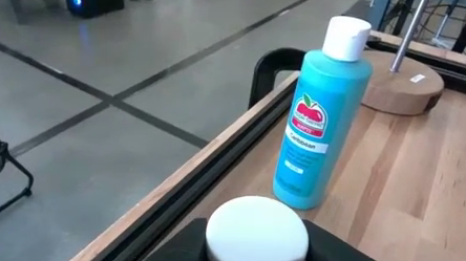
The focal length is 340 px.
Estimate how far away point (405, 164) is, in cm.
38.2
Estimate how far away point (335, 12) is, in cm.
367.8
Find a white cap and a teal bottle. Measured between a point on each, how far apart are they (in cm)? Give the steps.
White cap: at (346, 34), depth ≈ 22.2 cm
Teal bottle: at (335, 74), depth ≈ 23.0 cm
Difference across the image ≈ 2.5 cm
Depth difference = 23.0 - 22.2 = 0.8 cm
Distance = √(difference across the image² + depth difference²) = √(2.5² + 0.8²) = 2.6 cm
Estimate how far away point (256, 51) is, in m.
2.737
